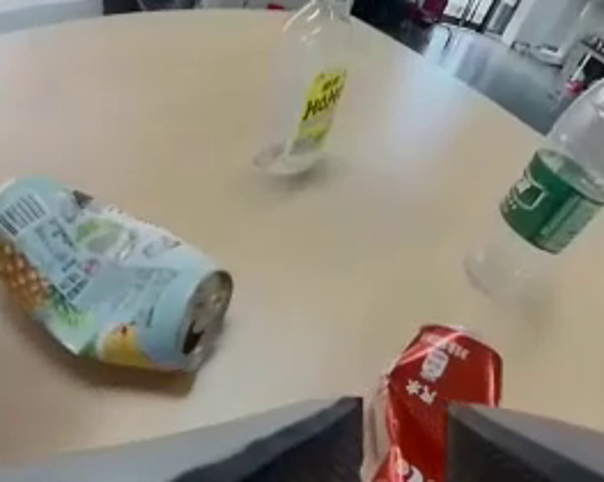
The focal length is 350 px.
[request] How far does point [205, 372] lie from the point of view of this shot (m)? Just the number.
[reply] 0.190
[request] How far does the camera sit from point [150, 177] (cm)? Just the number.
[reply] 28.6
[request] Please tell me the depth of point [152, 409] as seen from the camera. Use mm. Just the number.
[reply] 171
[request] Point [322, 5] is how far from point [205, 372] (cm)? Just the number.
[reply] 24.7
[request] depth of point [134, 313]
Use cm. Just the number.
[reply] 16.5
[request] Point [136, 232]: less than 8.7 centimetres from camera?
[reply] Nope
